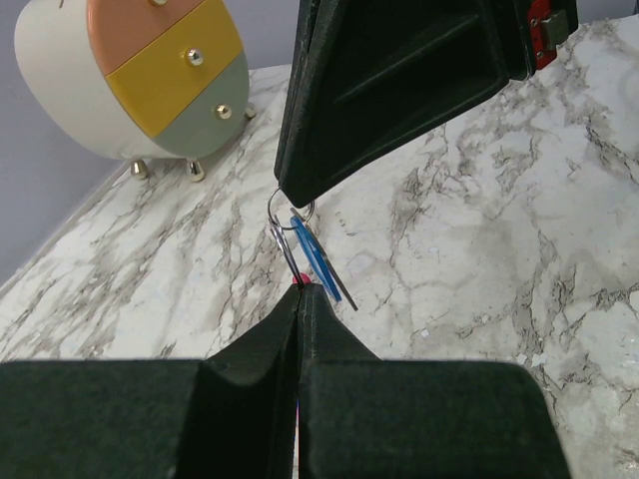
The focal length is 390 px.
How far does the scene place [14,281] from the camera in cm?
53.8

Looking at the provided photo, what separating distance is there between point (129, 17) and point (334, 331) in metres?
0.476

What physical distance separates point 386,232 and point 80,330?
35.0 centimetres

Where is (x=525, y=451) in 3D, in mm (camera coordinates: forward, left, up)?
(29, -15, -15)

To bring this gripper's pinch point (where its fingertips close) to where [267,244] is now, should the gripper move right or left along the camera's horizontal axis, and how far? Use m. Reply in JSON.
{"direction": "left", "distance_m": 0.053}

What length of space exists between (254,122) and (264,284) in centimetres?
33.9

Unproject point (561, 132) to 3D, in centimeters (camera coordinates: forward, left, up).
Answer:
(39.5, -24.3, 11.5)

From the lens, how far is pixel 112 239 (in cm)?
52.9

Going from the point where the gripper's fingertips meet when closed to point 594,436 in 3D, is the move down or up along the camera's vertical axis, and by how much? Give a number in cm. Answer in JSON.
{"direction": "down", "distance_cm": 9.3}

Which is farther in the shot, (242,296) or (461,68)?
(242,296)

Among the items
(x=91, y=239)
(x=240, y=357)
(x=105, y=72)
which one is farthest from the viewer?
(x=91, y=239)

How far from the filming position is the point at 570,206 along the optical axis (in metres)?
0.334

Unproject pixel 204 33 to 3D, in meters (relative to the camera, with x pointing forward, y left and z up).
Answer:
(0.509, 0.156, 0.278)

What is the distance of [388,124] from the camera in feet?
0.437

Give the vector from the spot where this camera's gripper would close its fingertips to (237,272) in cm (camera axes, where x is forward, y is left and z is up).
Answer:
(26.0, 8.3, -1.1)

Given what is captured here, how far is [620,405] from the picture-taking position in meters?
0.232

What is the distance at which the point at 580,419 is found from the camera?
23.3 centimetres

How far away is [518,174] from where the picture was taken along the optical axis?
37.7cm

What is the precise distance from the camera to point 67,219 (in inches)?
24.34

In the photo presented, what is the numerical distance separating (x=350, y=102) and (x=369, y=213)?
0.932ft

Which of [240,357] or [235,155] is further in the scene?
[235,155]

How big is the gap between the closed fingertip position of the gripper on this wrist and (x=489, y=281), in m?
0.215

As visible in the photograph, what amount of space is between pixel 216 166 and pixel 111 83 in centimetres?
17.8

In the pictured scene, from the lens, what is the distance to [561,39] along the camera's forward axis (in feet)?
0.368

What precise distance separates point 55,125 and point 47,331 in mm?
333

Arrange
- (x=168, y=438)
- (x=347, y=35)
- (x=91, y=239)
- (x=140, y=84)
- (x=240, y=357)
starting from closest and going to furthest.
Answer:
1. (x=168, y=438)
2. (x=240, y=357)
3. (x=347, y=35)
4. (x=140, y=84)
5. (x=91, y=239)

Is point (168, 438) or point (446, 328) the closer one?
point (168, 438)
